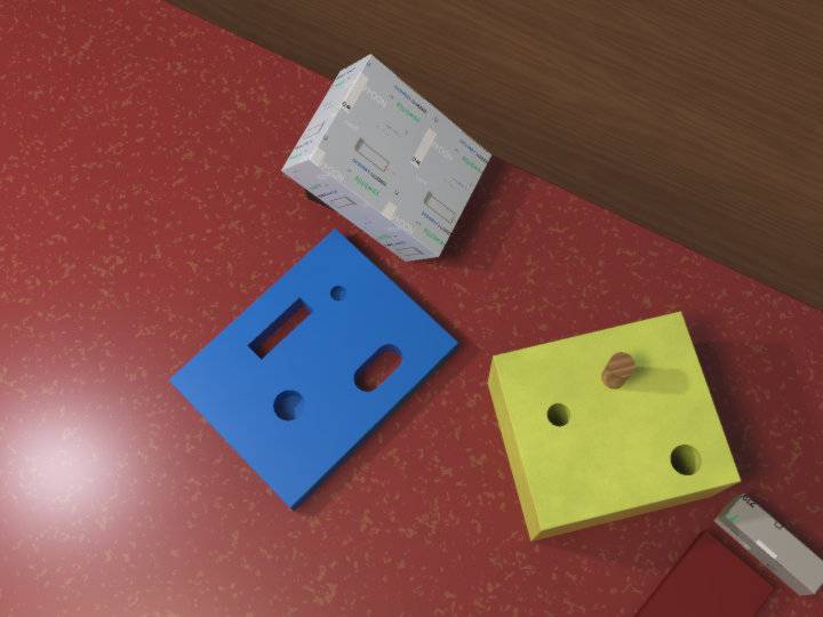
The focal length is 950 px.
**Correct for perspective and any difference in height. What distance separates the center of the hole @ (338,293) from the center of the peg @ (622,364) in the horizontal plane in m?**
0.19 m

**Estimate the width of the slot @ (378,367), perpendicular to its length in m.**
0.02 m

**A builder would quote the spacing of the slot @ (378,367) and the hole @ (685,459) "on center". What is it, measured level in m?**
0.20 m

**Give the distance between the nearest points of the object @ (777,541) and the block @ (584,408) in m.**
0.01 m

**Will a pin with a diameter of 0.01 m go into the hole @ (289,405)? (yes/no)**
yes

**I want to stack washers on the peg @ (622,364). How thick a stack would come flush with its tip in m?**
0.03 m

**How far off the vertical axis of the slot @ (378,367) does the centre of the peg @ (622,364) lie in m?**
0.15 m

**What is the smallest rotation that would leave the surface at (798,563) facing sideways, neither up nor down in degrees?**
90°

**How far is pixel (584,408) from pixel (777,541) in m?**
0.15 m

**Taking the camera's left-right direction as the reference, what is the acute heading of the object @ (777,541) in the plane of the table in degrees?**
44°

